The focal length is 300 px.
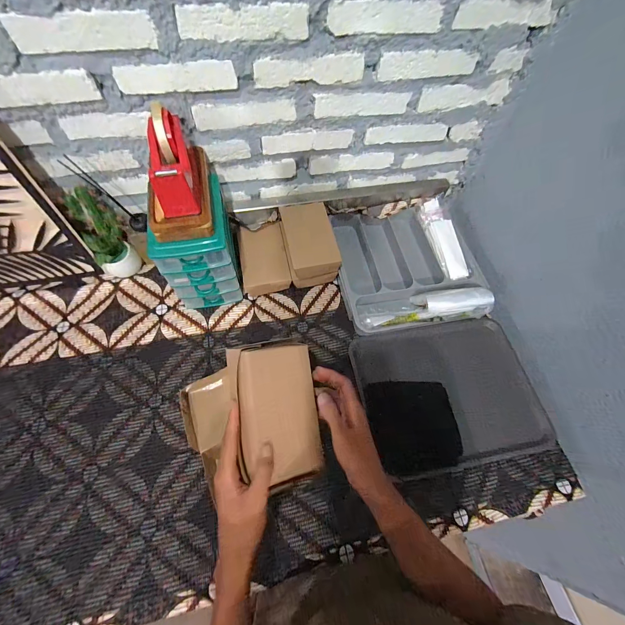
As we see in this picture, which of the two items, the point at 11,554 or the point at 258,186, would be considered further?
the point at 258,186

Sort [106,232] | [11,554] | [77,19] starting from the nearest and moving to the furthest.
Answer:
[77,19], [11,554], [106,232]

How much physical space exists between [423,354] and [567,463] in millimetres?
318

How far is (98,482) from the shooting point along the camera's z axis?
20.79 inches

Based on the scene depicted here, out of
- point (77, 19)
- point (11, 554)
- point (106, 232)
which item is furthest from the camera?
point (106, 232)

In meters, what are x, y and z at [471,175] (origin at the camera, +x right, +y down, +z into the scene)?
(0.418, -0.359, 0.782)

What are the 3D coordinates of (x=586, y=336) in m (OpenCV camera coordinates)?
(0.558, 0.049, 0.607)

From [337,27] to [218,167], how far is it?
0.328m

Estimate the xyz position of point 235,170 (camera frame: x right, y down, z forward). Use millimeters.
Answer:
(-169, -310, 647)

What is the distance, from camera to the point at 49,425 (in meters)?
0.562

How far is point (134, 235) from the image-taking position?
65.8cm

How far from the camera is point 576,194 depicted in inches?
23.27

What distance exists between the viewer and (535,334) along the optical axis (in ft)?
2.342

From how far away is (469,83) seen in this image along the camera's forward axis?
57.9 centimetres

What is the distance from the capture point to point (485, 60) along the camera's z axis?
21.57 inches

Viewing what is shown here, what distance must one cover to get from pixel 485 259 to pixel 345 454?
0.701 metres

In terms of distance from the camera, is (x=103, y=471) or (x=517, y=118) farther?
(x=517, y=118)

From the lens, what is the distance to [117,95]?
486mm

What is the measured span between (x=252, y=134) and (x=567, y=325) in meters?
0.773

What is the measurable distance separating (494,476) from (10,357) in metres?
0.993

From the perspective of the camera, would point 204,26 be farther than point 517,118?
No

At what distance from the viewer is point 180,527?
0.504 m

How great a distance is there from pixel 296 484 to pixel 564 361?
0.627 metres
